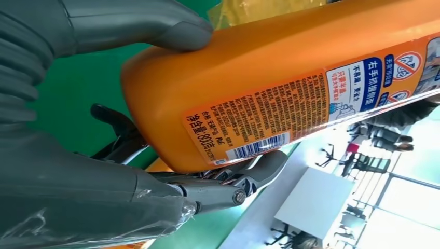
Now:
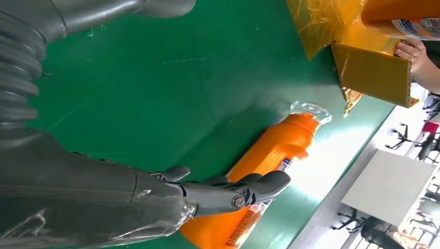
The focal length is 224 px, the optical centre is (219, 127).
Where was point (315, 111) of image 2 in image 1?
hidden
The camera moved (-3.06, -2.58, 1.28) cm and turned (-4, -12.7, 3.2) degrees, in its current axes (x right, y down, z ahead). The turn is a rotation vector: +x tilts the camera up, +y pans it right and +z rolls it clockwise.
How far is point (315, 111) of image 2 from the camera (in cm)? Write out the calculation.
Match in image 1: hidden, so can't triangulate
Depth by eye ≈ 30.4 cm
